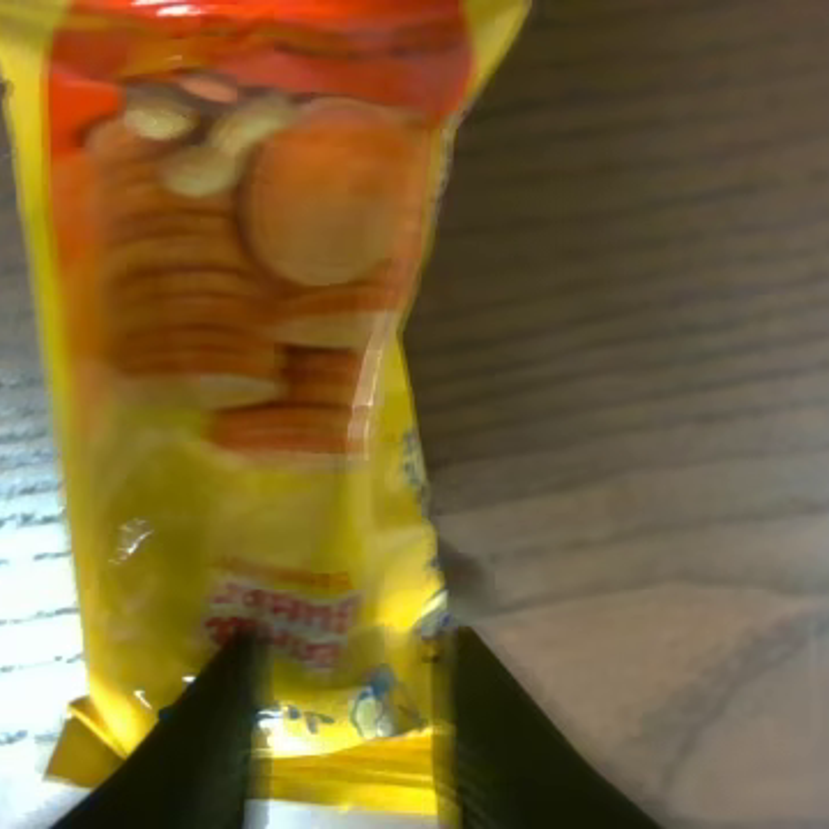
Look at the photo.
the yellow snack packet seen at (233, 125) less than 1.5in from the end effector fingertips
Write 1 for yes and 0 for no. 0
